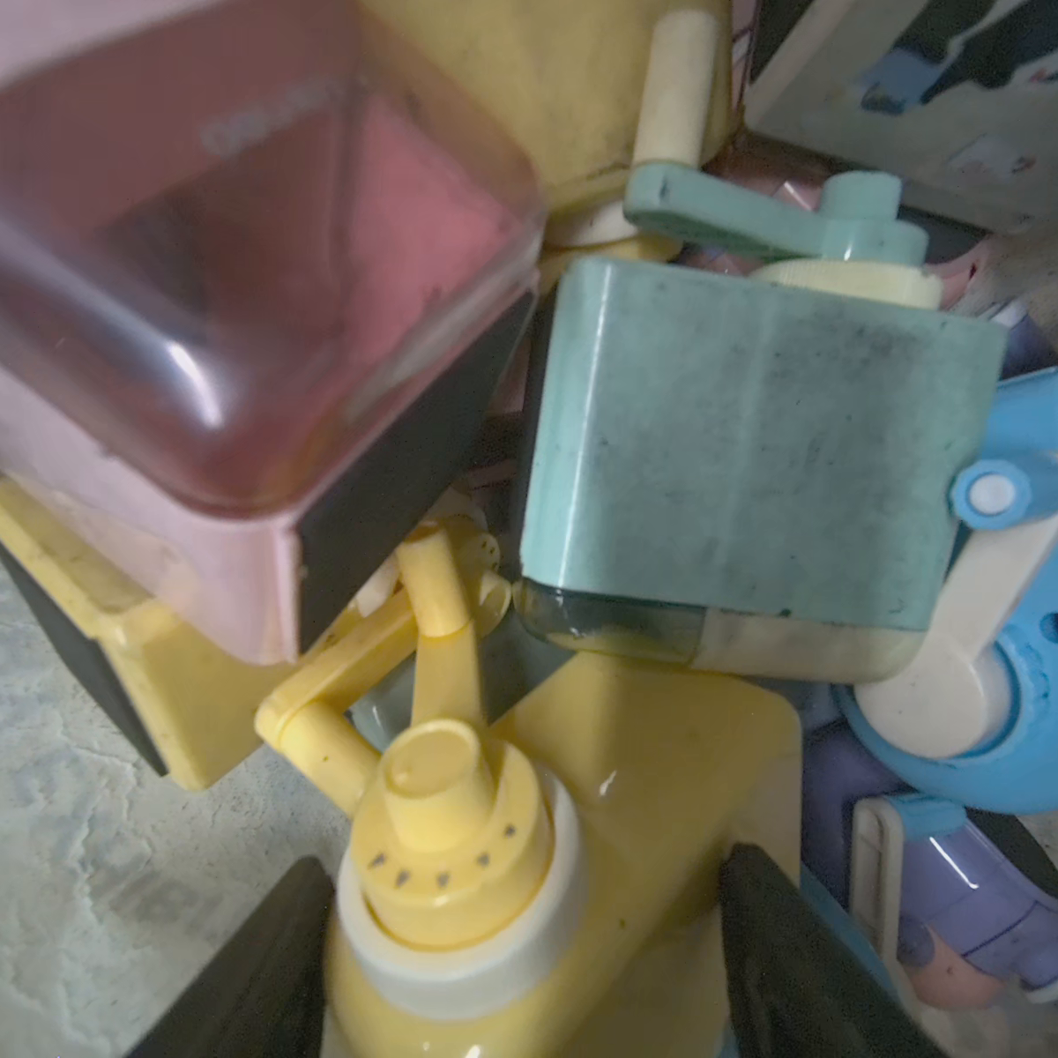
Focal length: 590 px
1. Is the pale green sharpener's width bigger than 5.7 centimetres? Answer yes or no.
Yes.
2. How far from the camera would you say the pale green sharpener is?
Approximately 10.5 centimetres.
